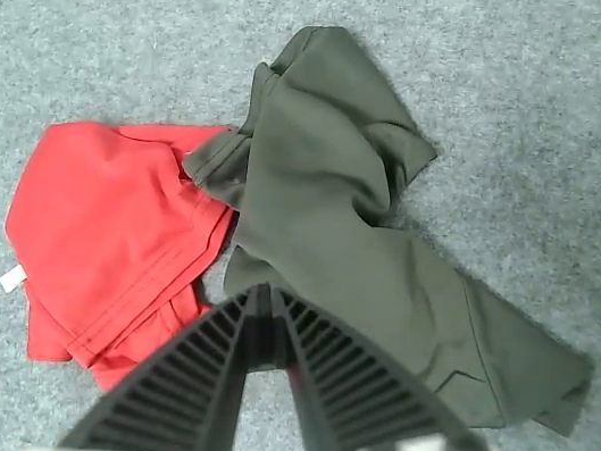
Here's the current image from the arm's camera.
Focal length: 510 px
is the spot at (x=473, y=160) closer than 10 inches to the camera
Write 1 for yes and 0 for no.
0

is the spot at (x=23, y=332) closer than 20 inches to the camera
Write 1 for yes and 0 for no.
1

is the red shirt at (x=109, y=233) closer than 20 inches to the camera
Write 1 for yes and 0 for no.
1

is the spot at (x=551, y=242) closer than 22 inches to the camera
Write 1 for yes and 0 for no.
1

is the spot at (x=426, y=235) closer than 5.7 inches to the camera
Write 1 for yes and 0 for no.
0

is the spot at (x=434, y=251) closer than 6.1 inches to the camera
Write 1 for yes and 0 for no.
0

Give me the depth of the spot at (x=426, y=299). (in inches) Round it.
Maybe 12 inches.

